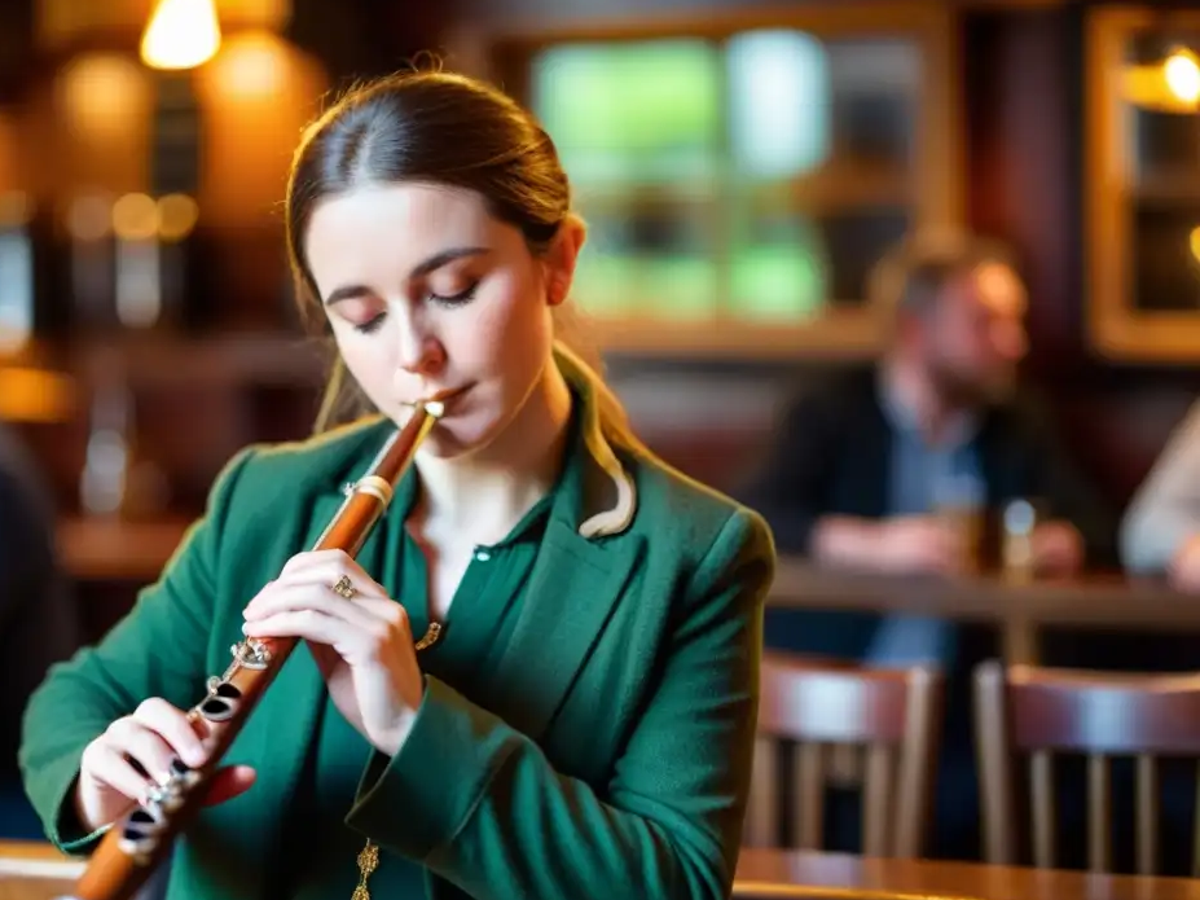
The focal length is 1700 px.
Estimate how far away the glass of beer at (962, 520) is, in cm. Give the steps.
Edges: (961, 472), (961, 571)
Actual span ~ 21.8 cm
Apparent span = 571 - 472 = 99 px
Distance = focal length * actual span / apparent span = 1700 * 21.8 / 99 = 374.3 cm
